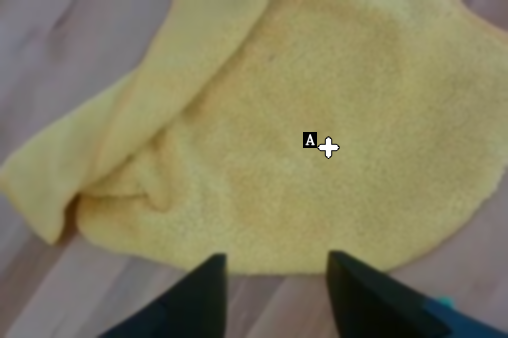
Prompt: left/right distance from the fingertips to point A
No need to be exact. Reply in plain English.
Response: Looks like 0.04 meters right.

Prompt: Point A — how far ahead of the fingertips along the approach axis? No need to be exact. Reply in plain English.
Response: Approx. 0.12 meters.

